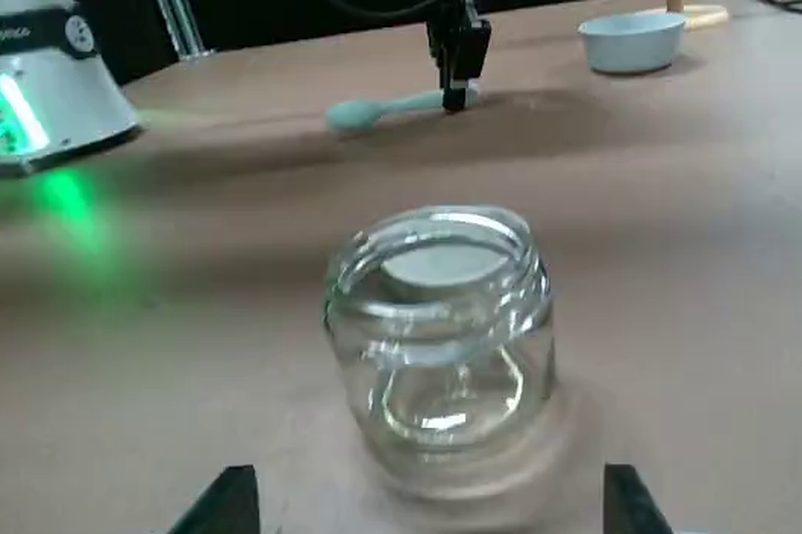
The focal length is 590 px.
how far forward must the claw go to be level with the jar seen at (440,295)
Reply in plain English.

Approximately 5.3 cm.

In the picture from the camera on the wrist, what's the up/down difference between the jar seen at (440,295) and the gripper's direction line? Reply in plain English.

Just 3.9 cm up.

